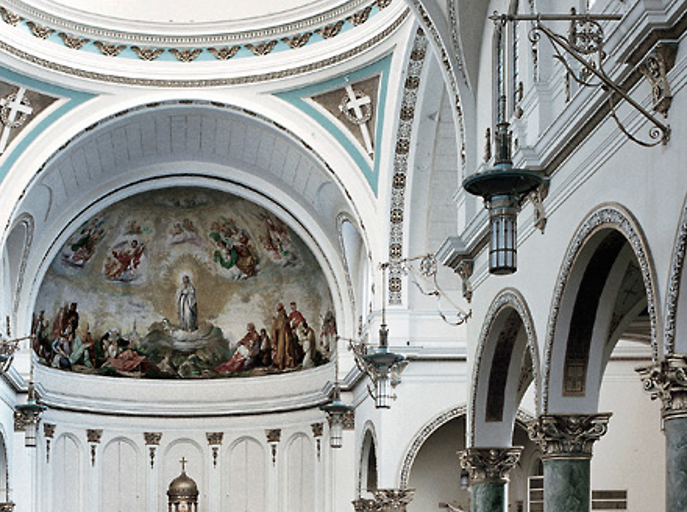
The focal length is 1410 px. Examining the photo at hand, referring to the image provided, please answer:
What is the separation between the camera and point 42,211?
35777 millimetres

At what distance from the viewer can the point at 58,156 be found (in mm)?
32749

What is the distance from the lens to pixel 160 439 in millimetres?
41230

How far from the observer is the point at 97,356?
4068 centimetres

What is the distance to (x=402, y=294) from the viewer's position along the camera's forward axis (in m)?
32.2

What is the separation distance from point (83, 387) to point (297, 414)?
20.4 feet

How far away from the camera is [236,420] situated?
135ft

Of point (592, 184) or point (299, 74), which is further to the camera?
point (299, 74)

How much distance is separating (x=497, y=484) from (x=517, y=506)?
12424 mm

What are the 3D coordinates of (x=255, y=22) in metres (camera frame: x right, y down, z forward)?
(-2.05, -5.37, 32.68)

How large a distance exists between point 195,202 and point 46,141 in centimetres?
835

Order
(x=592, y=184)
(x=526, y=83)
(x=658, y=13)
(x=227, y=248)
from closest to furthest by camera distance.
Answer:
(x=658, y=13)
(x=592, y=184)
(x=526, y=83)
(x=227, y=248)

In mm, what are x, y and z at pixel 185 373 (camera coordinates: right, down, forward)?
(-4672, 3480, 41400)

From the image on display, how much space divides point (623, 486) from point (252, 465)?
12.7 m

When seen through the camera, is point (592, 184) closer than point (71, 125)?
Yes

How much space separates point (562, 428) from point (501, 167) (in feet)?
19.3

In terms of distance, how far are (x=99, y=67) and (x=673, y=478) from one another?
21313 mm

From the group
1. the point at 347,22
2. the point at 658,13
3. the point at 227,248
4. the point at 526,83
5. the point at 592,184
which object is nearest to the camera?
the point at 658,13

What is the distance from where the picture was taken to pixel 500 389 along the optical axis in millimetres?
23428

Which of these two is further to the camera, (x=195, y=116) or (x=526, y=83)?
(x=195, y=116)

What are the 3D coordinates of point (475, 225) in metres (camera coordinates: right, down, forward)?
(2.04, -0.47, 22.51)

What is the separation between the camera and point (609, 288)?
1827 centimetres

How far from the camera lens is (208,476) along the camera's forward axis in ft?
135
